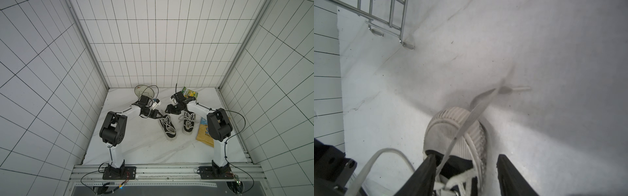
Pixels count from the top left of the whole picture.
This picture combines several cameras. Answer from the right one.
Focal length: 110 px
remaining fingertip advance to the ribbed toe cap at 449,132 (cm): 2.8
horizontal and vertical end effector correction for the ribbed toe cap at 449,132 (cm; positive means right and down): -1.9, -0.3
